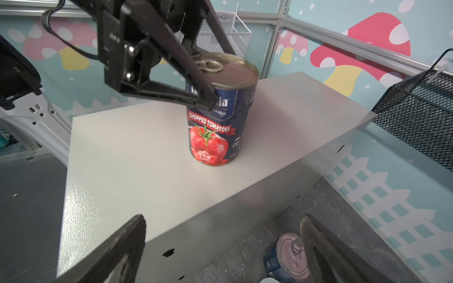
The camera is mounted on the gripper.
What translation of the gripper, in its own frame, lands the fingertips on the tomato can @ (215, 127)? left: 0.6 cm, up: 2.1 cm, forward: 8.6 cm
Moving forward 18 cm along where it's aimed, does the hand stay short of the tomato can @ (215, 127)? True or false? false
